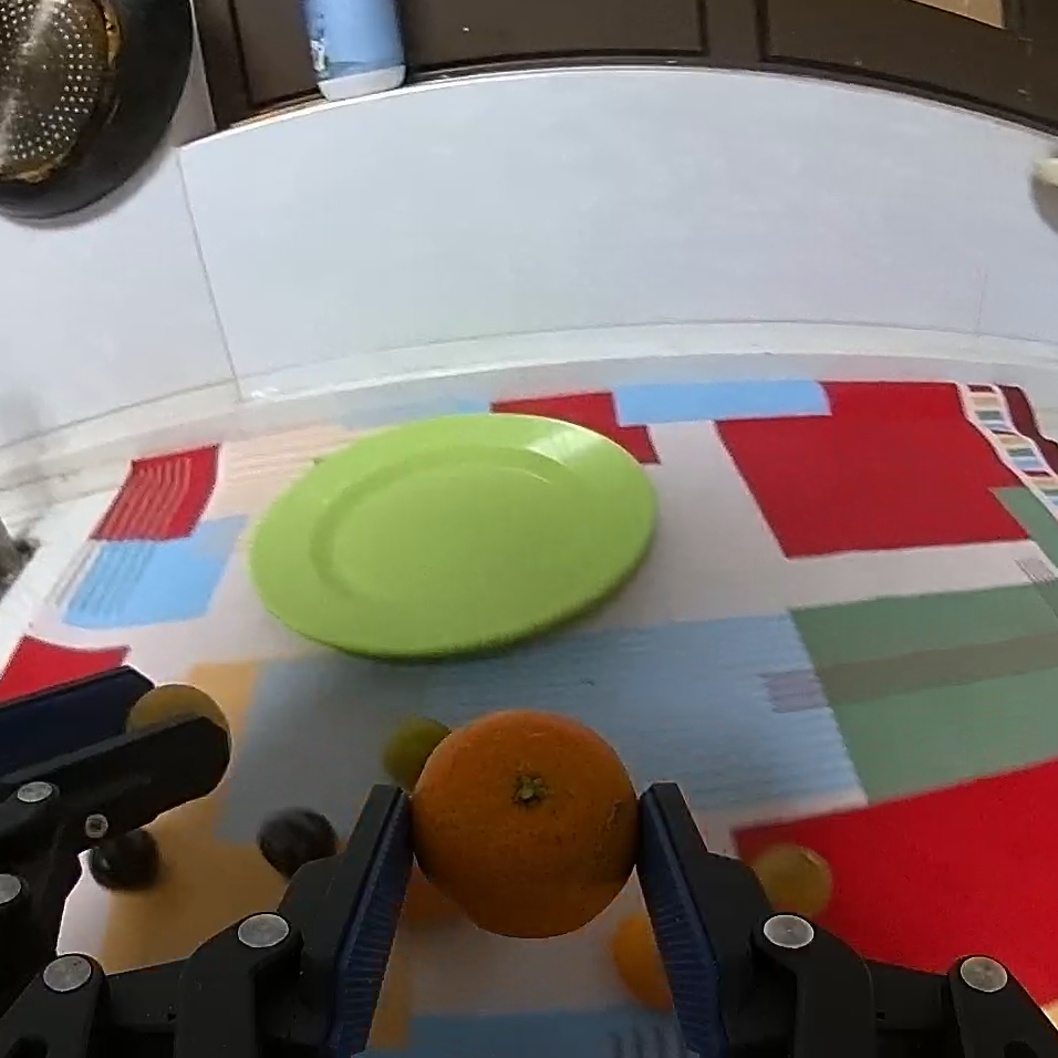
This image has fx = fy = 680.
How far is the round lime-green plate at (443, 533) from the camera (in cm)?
36.0
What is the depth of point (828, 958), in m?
0.067
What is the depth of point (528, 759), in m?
0.110
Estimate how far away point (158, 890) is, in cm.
22.4
